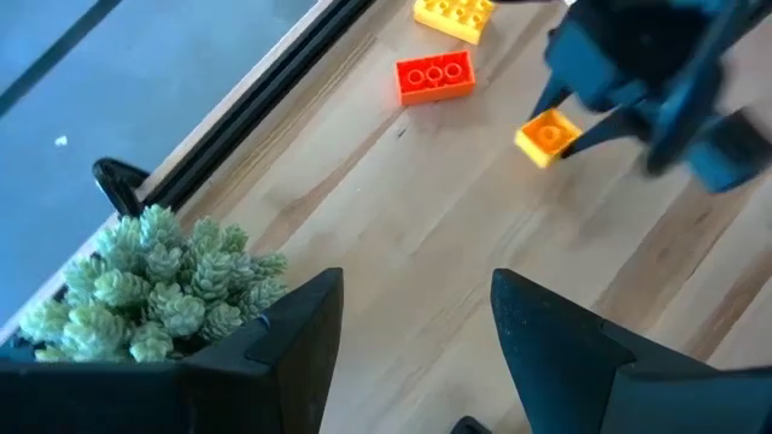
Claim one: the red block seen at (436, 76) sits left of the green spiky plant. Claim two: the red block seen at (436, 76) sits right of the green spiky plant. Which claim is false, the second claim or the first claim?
The first claim.
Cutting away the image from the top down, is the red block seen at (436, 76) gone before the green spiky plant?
Yes.
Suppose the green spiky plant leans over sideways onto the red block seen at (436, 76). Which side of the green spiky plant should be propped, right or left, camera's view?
Right.
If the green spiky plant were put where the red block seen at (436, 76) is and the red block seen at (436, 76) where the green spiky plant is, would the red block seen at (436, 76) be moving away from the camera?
No.
